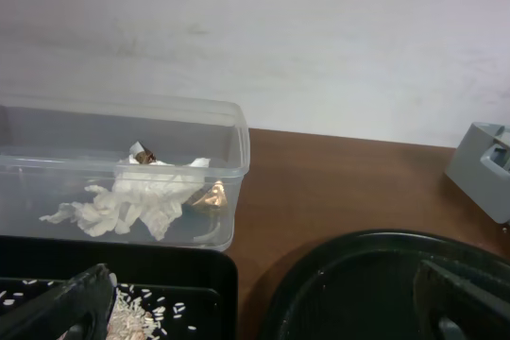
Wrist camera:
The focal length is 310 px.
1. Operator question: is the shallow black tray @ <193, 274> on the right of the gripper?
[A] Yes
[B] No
[B] No
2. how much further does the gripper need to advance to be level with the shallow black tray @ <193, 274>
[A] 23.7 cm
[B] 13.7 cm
[B] 13.7 cm
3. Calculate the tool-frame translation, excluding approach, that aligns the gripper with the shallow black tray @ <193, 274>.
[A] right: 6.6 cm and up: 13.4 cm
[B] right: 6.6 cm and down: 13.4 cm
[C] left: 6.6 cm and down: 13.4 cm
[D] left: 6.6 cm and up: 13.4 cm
[C] left: 6.6 cm and down: 13.4 cm
